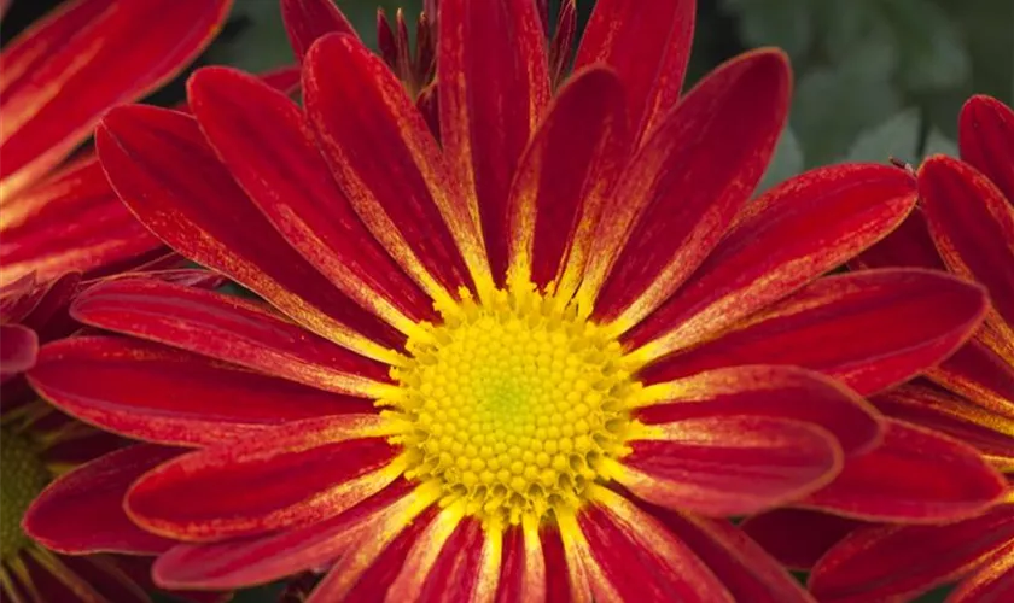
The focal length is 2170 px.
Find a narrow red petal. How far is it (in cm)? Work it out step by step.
Pixel: (172, 392)
Opposite edges: (29, 375), (367, 411)
Apparent size = √((367 − 29)² + (411 − 375)²) = 340 px
Real size ≈ 2.2 cm
Depth = focal length × real size / apparent size = 2170 × 2.2 / 340 = 14.0 cm
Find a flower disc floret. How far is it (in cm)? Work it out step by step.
Pixel: (513, 407)
Opposite edges: (397, 438), (634, 382)
Apparent size = √((634 − 397)² + (438 − 382)²) = 244 px
Real size ≈ 1.7 cm
Depth = focal length × real size / apparent size = 2170 × 1.7 / 244 = 15.1 cm
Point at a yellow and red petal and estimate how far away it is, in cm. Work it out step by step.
Pixel: (855, 327)
Opposite edges: (642, 370), (988, 305)
Apparent size = √((988 − 642)² + (370 − 305)²) = 352 px
Real size ≈ 2.2 cm
Depth = focal length × real size / apparent size = 2170 × 2.2 / 352 = 13.6 cm
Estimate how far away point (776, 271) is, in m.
0.137
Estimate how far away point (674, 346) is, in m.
0.144
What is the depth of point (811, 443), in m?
0.128
